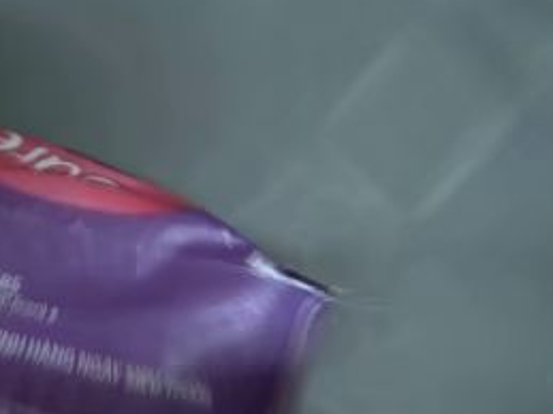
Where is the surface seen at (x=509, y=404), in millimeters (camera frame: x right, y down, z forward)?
(53, 47, 171)

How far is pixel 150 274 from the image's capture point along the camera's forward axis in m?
0.113

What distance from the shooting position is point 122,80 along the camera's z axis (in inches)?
6.11

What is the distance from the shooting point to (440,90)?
16.9 centimetres

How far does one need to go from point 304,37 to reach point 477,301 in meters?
0.072

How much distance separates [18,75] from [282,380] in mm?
88

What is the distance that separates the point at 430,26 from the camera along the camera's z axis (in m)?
0.169

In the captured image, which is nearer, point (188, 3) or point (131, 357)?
point (131, 357)

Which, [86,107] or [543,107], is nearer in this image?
[86,107]

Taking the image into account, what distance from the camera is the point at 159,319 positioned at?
0.368 feet

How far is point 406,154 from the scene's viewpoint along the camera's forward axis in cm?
16.8

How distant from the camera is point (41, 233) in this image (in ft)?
0.356

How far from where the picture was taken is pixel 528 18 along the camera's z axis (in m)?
0.173

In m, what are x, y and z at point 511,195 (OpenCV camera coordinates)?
(0.052, -0.002, 0.172)

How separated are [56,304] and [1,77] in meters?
0.066

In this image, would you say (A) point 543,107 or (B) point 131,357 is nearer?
(B) point 131,357

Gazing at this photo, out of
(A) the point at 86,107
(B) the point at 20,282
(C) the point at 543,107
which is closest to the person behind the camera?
(B) the point at 20,282

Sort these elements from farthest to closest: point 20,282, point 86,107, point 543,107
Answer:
point 543,107, point 86,107, point 20,282

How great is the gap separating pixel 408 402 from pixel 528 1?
94 mm

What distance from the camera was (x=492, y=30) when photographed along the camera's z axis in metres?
0.171

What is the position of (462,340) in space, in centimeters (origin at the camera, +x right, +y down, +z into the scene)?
(4.2, 3.1, 17.0)

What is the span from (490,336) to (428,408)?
22mm
